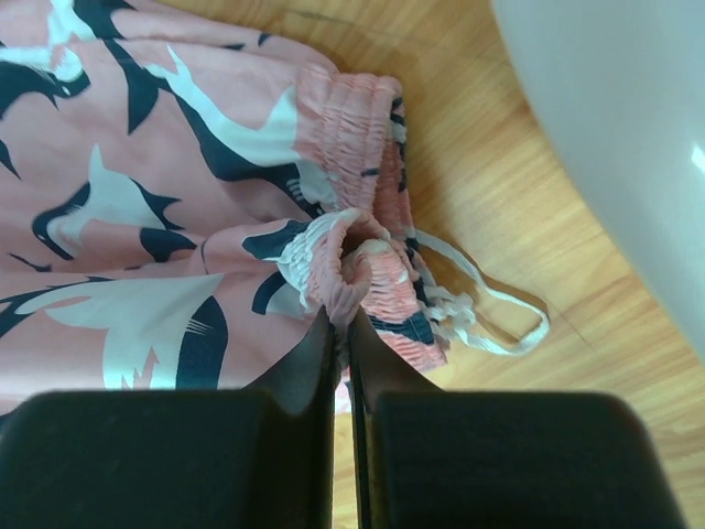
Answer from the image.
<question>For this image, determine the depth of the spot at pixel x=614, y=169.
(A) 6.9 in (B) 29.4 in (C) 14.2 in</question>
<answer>(A)</answer>
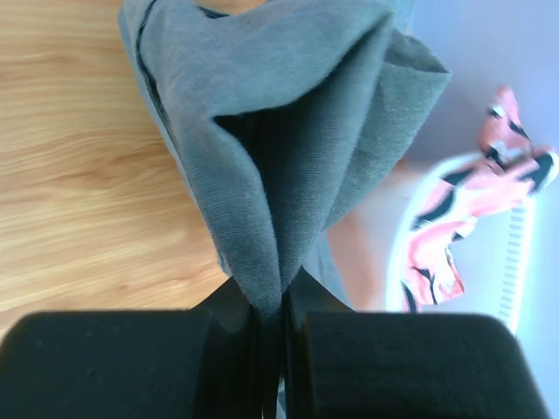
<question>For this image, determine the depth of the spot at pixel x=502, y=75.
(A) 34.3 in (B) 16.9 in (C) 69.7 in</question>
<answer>(B)</answer>
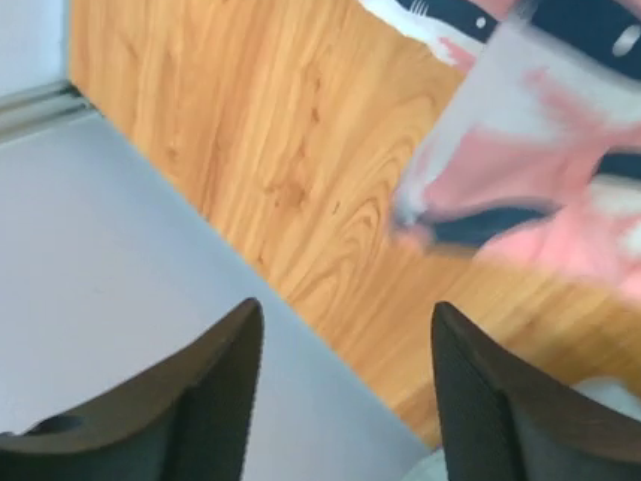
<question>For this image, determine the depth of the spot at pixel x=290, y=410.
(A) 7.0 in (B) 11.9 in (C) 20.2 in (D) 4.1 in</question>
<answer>(C)</answer>
